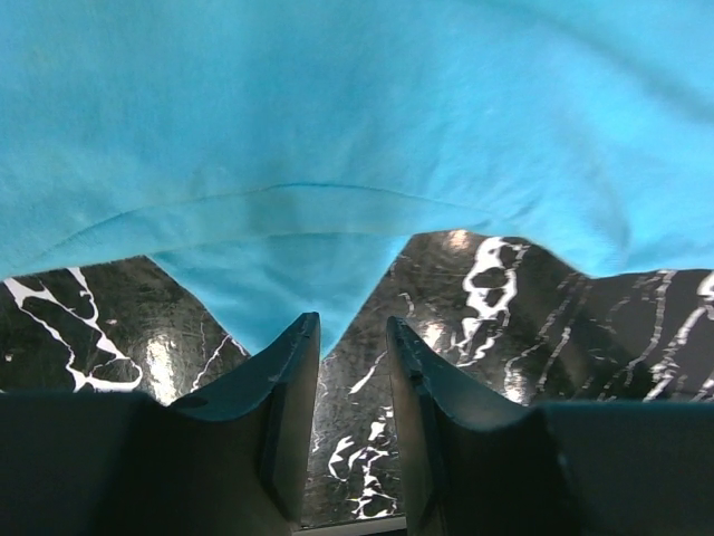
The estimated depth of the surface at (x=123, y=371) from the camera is 16.9 centimetres.
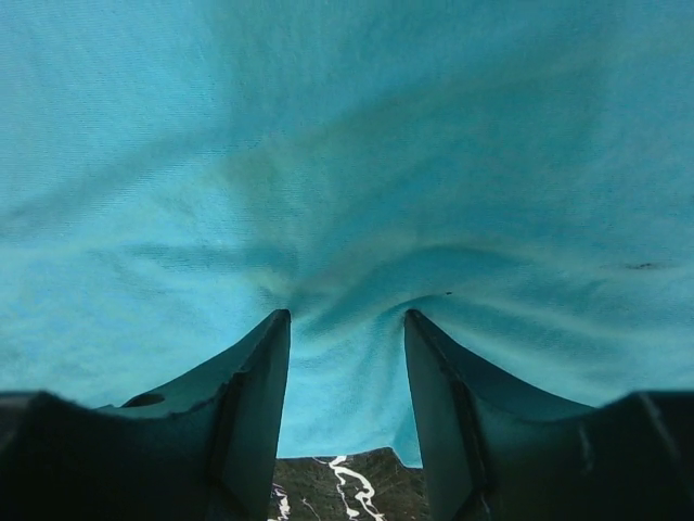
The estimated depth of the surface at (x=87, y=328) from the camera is 18.7 centimetres.
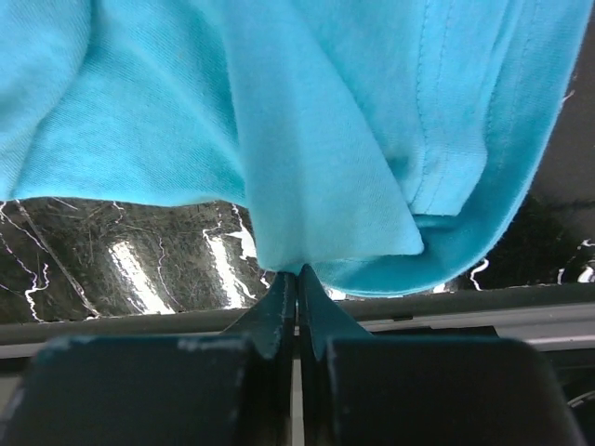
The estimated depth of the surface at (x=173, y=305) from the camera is 16.6 centimetres.
